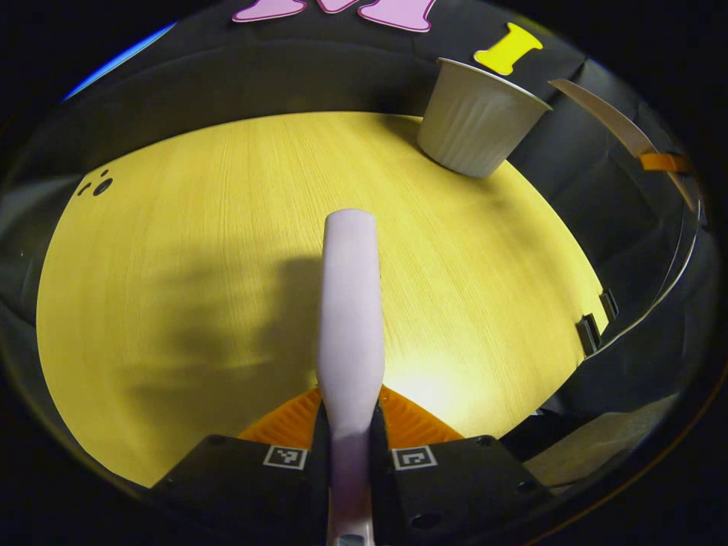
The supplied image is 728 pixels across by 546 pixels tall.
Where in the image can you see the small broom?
(351, 302)

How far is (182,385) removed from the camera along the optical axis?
120 millimetres

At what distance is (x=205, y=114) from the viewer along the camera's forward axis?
21.9cm

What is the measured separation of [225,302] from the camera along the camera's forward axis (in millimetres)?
156

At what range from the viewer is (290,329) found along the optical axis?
161 mm

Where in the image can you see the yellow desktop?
[180,228]

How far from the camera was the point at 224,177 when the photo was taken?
0.203m

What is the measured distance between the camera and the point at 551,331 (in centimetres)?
21.6
